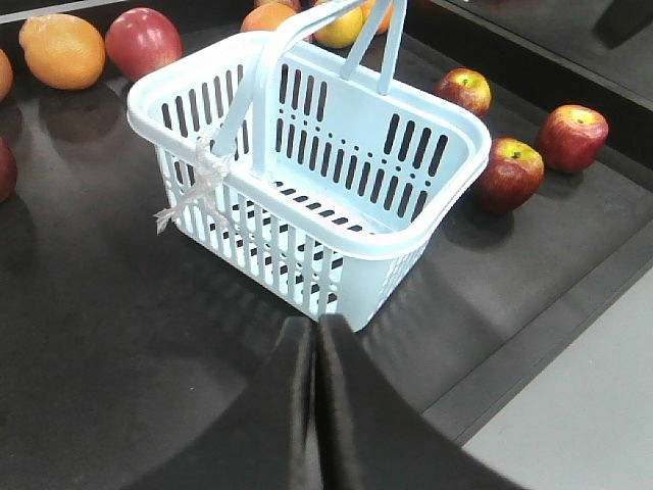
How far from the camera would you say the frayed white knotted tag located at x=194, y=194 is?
35.5 centimetres
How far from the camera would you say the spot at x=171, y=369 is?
40.9 centimetres
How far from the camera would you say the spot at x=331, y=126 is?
51.0 centimetres
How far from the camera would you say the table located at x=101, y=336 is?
42.5 centimetres
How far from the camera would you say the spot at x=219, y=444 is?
6.8 centimetres
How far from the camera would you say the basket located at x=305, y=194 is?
56.1 centimetres
